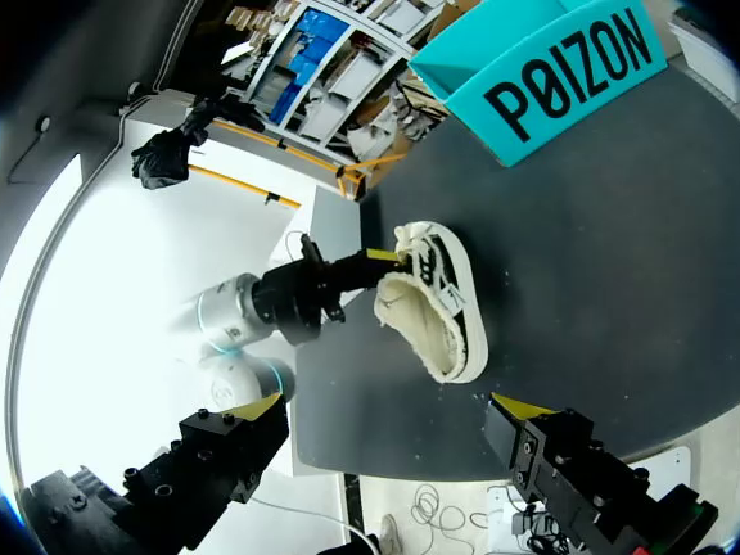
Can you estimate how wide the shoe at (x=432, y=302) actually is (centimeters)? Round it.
Measured across, the shoe at (x=432, y=302) comes to 13 centimeters.

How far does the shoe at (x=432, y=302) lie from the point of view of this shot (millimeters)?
The shoe at (x=432, y=302) appears at a camera distance of 312 millimeters.

